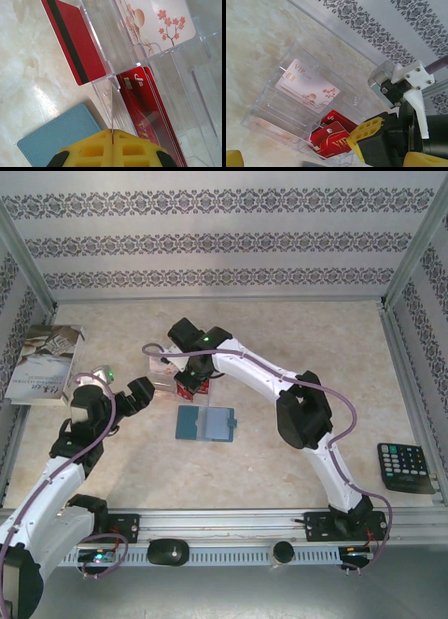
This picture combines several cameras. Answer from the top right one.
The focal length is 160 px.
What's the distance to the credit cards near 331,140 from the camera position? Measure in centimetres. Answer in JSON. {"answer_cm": 24.2}
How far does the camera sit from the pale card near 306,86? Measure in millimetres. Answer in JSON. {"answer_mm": 246}
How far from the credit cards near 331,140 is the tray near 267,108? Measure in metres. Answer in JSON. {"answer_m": 0.118}
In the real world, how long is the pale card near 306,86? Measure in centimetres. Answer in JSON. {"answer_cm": 8.5}
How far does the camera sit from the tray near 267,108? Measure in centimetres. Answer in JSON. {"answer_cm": 26.9}
